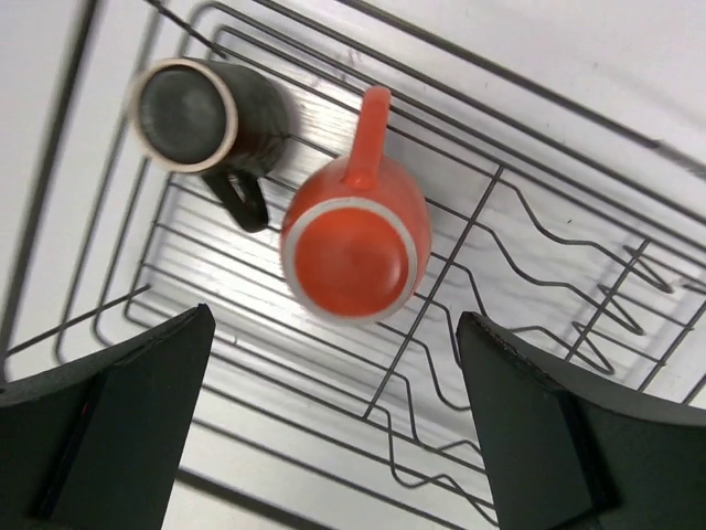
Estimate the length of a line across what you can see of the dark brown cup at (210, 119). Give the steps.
True size ≈ 8.5 cm
Edge pixels: (146, 71), (273, 167)
Size in the image = √((273 − 146)² + (167 − 71)²) = 159 px
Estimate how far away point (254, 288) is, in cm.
32.3
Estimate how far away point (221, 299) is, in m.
0.327
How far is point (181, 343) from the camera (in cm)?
12.3
